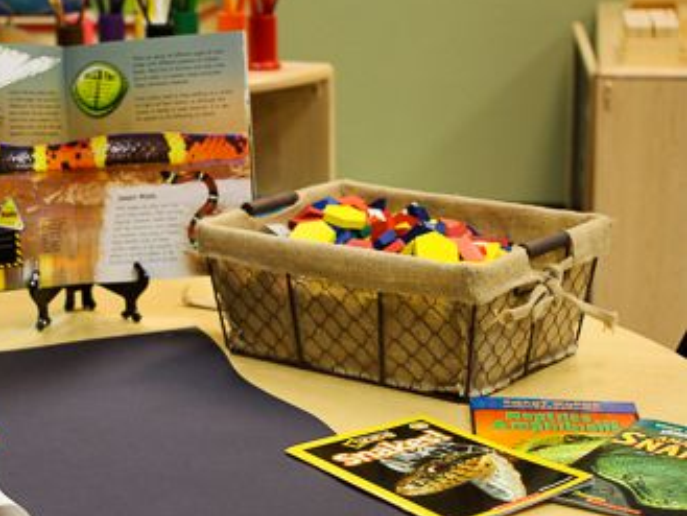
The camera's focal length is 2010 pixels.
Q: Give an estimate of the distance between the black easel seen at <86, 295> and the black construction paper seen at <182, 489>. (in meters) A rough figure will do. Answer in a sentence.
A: In the real scene, the black easel seen at <86, 295> and the black construction paper seen at <182, 489> are separated by 0.5 m, point to point.
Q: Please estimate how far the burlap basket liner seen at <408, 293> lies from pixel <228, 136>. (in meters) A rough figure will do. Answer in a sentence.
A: The burlap basket liner seen at <408, 293> and pixel <228, 136> are 0.3 m apart.
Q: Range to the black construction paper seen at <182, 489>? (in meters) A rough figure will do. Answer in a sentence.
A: The black construction paper seen at <182, 489> sits 1.7 m from the camera.
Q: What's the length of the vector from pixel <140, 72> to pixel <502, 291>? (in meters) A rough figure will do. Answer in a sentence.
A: Between pixel <140, 72> and pixel <502, 291>, the distance is 0.5 m.
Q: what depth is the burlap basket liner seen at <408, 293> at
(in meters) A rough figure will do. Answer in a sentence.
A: The camera's distance to the burlap basket liner seen at <408, 293> comes out to 1.8 m.
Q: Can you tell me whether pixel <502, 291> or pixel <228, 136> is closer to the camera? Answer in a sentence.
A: Weighing pixel <502, 291> against pixel <228, 136> for camera distance, the nearer is pixel <502, 291>.
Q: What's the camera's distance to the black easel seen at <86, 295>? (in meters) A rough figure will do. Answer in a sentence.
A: Relative to the camera, the black easel seen at <86, 295> sits at a depth of 2.1 m.
